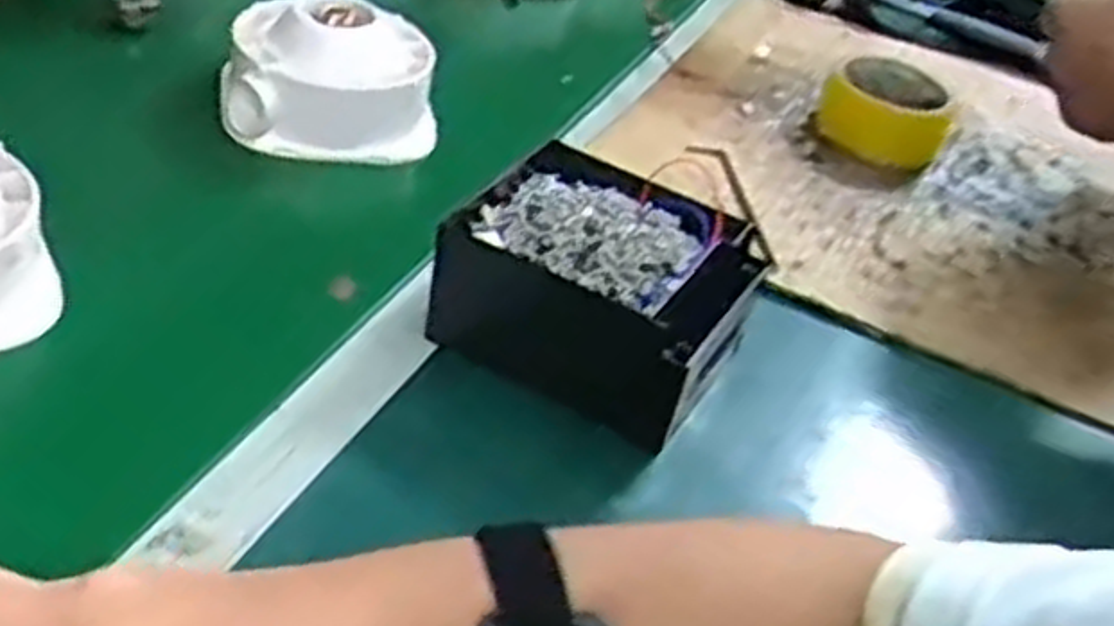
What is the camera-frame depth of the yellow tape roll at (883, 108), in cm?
91.1
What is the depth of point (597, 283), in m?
0.626
